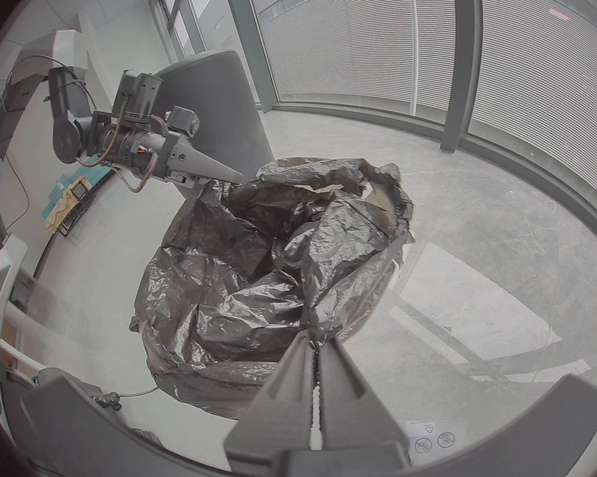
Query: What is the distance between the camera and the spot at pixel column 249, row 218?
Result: About 178 millimeters
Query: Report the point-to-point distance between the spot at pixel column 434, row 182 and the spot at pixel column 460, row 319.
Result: About 416 millimeters
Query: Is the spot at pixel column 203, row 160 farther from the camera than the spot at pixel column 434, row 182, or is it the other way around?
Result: The spot at pixel column 434, row 182
